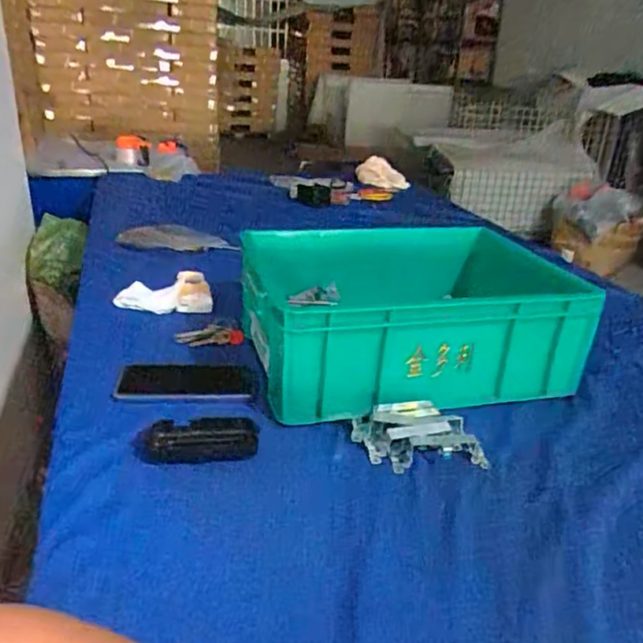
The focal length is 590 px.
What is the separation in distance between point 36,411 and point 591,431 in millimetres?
1269

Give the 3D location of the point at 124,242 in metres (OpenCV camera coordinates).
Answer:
(-0.397, -0.160, 1.187)

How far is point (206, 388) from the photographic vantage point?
0.718 metres

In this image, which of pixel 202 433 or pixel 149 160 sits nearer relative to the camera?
pixel 202 433

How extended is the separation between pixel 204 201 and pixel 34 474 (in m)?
0.923

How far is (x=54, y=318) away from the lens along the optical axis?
4.992ft

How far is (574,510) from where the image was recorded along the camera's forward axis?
1.965 feet

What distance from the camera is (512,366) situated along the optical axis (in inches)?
28.04

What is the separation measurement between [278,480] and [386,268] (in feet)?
1.443

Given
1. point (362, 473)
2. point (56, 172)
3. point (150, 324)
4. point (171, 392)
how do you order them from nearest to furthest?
point (362, 473)
point (171, 392)
point (150, 324)
point (56, 172)

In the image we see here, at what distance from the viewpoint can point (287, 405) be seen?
2.291 feet

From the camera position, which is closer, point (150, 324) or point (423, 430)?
point (423, 430)

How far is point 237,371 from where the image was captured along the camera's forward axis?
2.436 feet

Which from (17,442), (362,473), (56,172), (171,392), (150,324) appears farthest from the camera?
(56,172)

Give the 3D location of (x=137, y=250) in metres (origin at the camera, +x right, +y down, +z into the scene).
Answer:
(-0.365, -0.141, 1.165)

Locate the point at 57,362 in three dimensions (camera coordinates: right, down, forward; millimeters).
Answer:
(-689, 108, 1532)

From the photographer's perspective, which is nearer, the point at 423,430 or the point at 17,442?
the point at 423,430

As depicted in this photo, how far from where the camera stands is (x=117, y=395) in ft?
2.236

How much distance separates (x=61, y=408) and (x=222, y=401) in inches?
6.80

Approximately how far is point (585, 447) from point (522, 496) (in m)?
0.114

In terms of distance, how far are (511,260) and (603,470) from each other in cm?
38.8

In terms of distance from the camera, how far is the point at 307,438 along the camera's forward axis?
637 millimetres

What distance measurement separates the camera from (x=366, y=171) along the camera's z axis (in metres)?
1.833
